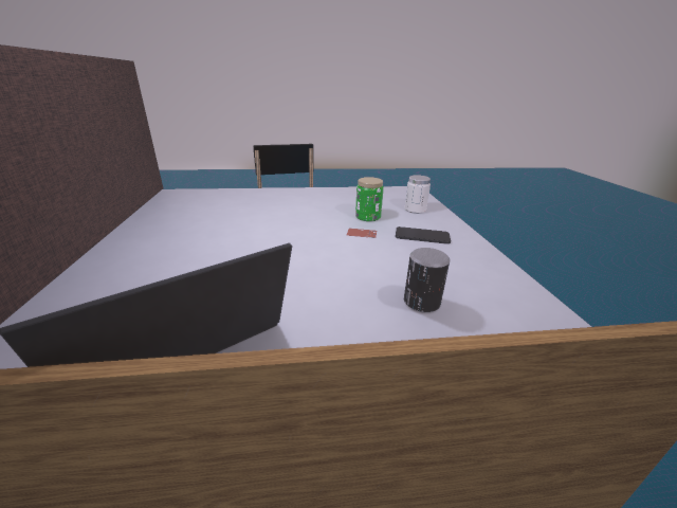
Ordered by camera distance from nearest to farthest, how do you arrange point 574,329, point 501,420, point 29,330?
point 29,330
point 574,329
point 501,420

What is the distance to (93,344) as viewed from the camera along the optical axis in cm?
36.5

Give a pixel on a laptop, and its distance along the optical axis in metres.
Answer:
(162, 315), 0.400 metres

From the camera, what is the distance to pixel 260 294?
497mm

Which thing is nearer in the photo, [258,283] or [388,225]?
[258,283]

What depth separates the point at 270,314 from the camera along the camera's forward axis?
0.552 metres

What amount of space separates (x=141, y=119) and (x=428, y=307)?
1.159 meters

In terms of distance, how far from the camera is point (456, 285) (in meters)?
0.726

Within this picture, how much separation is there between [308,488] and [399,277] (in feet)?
1.468

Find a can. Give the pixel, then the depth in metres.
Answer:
(425, 279), 0.598 metres

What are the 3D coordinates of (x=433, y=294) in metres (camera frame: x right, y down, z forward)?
(0.178, 0.077, 0.611)

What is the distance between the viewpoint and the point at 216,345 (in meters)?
0.515

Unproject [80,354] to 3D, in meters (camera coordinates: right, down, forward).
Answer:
(-0.288, 0.112, 0.363)

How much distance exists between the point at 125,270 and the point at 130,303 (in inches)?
18.50

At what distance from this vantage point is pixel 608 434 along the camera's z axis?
45.5cm

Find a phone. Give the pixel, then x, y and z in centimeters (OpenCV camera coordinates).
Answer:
(422, 235), at (24.4, -5.4, 94.1)

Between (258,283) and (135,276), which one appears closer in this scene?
(258,283)

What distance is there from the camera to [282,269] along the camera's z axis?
0.488 meters

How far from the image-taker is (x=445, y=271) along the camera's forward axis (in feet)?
1.962

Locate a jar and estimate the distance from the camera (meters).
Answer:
(369, 199), 1.006 meters

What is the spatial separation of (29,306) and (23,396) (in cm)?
45.2
